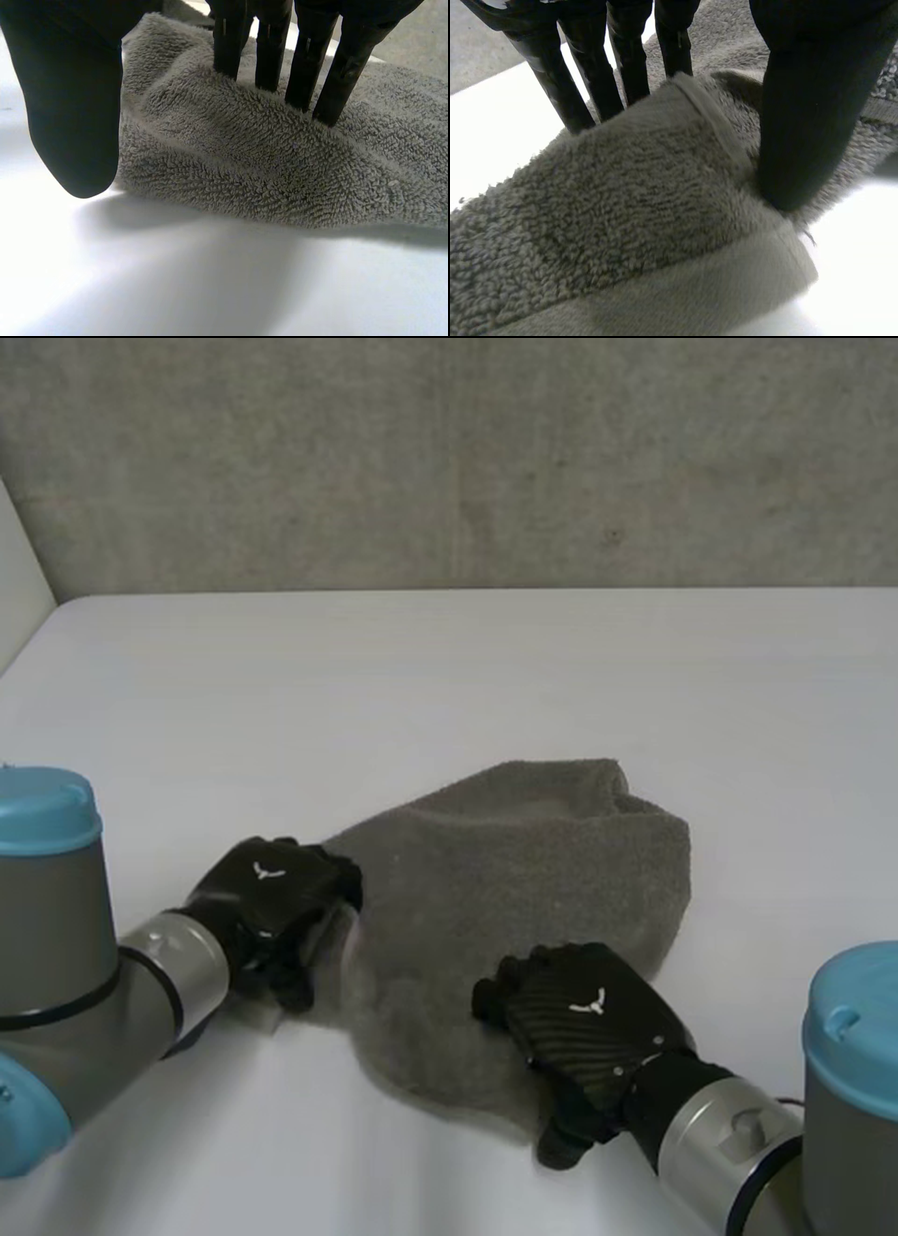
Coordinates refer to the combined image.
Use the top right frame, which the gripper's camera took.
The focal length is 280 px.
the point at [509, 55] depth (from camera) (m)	0.570
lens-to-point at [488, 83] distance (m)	0.530
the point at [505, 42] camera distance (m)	0.558
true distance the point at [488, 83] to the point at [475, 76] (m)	0.044
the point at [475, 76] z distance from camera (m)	0.545
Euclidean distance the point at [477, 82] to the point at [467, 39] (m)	0.078
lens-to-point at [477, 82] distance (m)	0.550
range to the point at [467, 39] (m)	0.520
